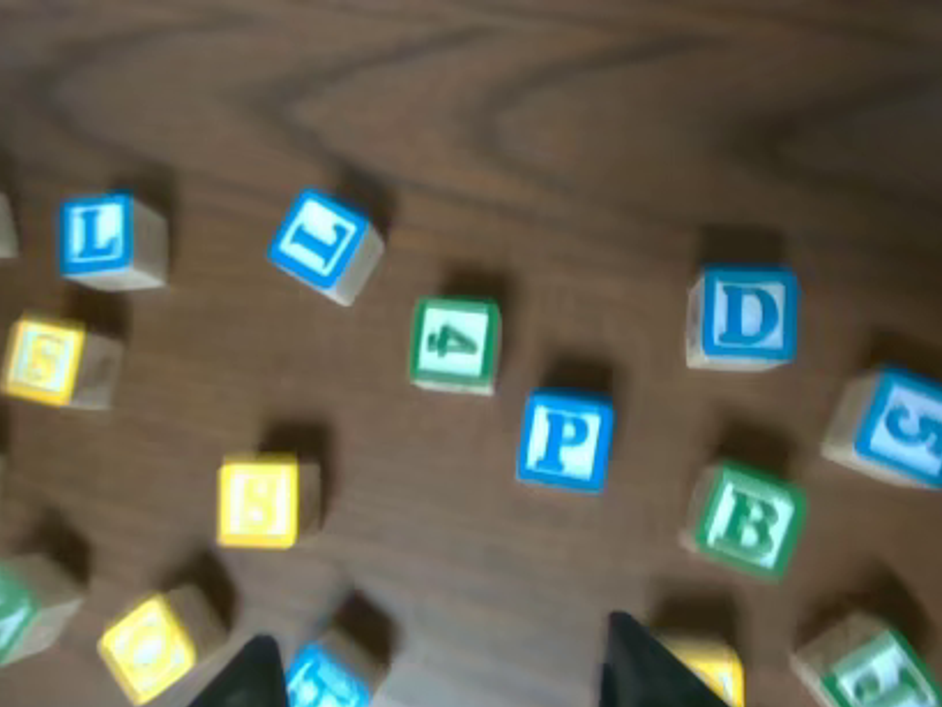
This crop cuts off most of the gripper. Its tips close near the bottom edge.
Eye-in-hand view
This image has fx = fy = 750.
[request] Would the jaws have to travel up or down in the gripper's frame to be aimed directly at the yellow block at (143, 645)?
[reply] down
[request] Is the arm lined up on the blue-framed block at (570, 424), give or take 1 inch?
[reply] no
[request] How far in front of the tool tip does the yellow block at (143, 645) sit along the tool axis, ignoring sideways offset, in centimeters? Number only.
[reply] 14.5
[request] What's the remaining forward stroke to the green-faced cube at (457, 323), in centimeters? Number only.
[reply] 18.6
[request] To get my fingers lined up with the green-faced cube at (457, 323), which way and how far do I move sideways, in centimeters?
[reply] right: 1.2
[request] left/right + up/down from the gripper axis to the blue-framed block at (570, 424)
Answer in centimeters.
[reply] right: 5.0 / down: 4.1
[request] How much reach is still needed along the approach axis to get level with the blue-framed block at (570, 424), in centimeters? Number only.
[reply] 16.2
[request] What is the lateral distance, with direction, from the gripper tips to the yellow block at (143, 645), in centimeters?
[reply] left: 10.5
